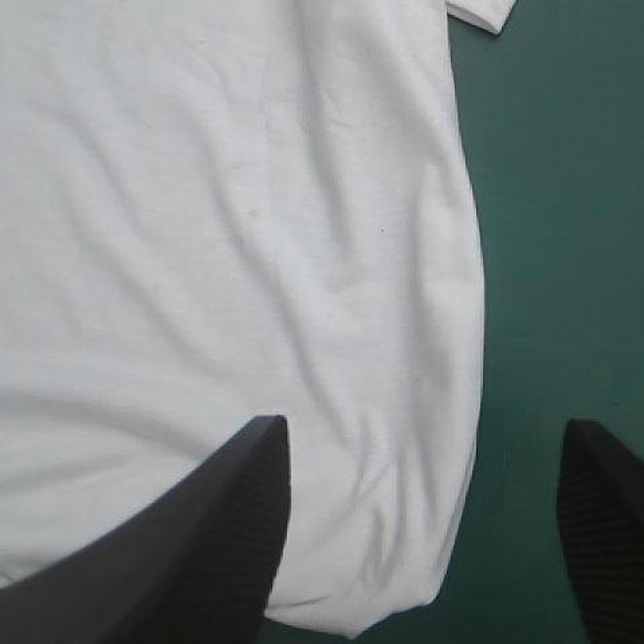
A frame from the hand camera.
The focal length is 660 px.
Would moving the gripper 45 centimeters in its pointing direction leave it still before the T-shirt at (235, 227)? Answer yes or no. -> No
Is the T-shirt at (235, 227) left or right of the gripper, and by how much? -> 0.089 meters left
